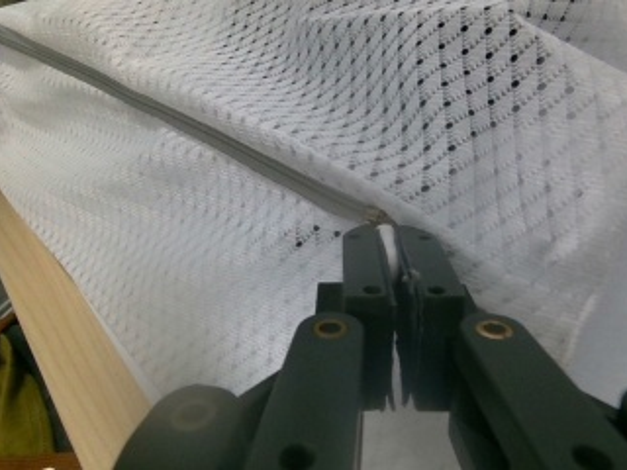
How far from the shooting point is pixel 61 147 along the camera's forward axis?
260 millimetres

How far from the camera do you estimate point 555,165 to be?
12.2 centimetres

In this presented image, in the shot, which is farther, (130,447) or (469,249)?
(469,249)

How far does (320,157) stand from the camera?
13.8 centimetres

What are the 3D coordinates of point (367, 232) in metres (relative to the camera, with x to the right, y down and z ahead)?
(0.014, -0.001, 0.106)

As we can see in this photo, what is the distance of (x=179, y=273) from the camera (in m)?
0.181

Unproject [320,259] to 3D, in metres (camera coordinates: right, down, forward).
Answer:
(0.003, 0.008, 0.147)

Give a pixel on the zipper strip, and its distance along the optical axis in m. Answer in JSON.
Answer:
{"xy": [179, 122], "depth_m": 0.200}

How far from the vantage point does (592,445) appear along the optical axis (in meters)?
0.044

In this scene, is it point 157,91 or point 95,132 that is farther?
point 95,132

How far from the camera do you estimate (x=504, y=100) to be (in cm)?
11.5

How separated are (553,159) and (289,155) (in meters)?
0.085

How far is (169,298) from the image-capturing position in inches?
7.05

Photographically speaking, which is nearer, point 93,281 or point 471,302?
point 471,302

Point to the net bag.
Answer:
(422,108)

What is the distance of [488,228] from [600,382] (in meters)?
0.062

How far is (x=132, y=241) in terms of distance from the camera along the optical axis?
203mm

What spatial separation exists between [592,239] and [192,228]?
14.8cm

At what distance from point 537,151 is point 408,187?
0.041 metres
